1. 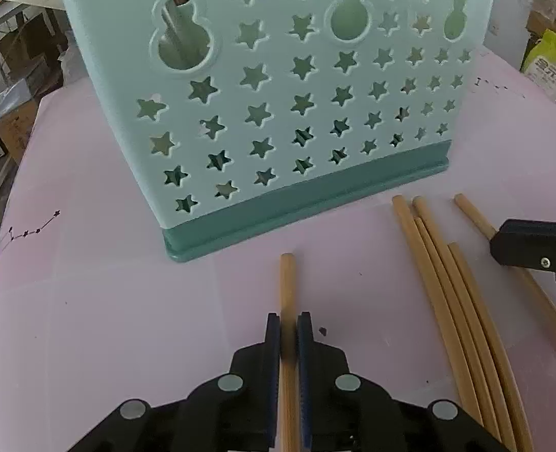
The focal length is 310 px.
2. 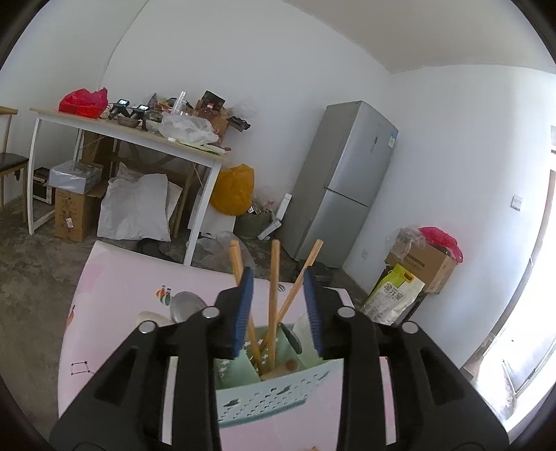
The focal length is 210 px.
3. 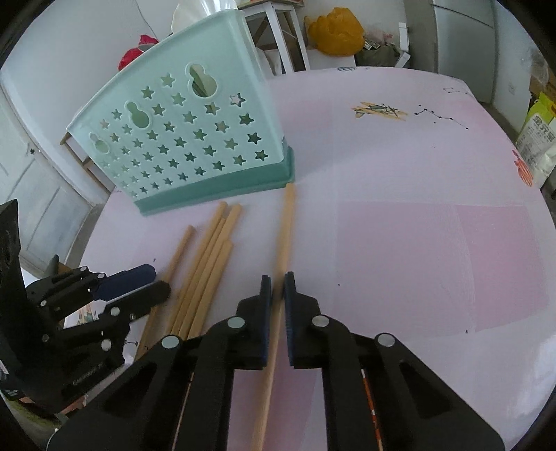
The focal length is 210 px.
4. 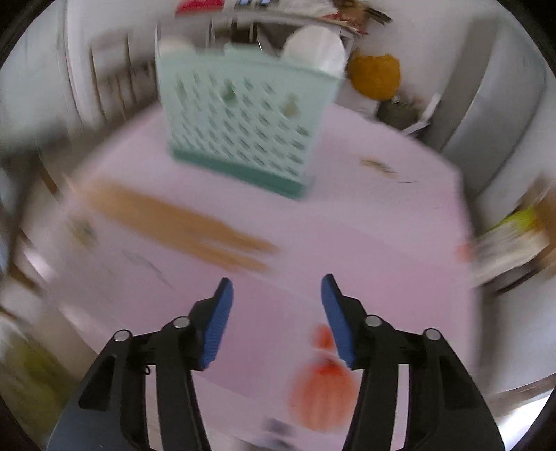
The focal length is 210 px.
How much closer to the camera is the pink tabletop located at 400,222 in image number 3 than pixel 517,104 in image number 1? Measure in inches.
5.1 inches
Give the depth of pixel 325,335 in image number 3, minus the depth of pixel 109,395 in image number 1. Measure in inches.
-1.5 inches
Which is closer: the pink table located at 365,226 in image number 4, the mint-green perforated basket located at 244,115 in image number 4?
the mint-green perforated basket
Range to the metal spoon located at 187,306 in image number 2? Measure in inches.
around 7.8 inches
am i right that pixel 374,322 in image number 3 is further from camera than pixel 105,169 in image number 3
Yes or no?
no
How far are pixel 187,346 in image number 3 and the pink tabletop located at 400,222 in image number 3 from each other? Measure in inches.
around 5.7 inches
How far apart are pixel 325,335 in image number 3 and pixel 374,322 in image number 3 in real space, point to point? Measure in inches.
around 2.0 inches
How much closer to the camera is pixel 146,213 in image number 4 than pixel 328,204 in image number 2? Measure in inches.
64.1 inches
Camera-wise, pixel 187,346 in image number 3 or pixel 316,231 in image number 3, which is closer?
pixel 187,346 in image number 3
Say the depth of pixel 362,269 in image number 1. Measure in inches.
around 5.7 inches
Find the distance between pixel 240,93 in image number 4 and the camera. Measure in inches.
around 7.4 inches
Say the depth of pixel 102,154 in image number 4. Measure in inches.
around 11.5 inches
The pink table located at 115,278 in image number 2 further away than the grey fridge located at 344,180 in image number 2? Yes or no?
no
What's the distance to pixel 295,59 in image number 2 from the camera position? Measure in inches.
around 71.9 inches
